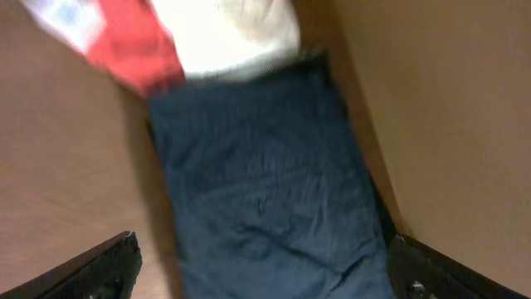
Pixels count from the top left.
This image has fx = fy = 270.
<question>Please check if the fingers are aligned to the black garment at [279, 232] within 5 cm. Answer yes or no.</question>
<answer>No</answer>
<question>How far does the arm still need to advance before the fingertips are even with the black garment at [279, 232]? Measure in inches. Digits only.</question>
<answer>6</answer>
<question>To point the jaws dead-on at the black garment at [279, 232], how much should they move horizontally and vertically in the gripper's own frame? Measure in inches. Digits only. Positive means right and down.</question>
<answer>1, 5</answer>
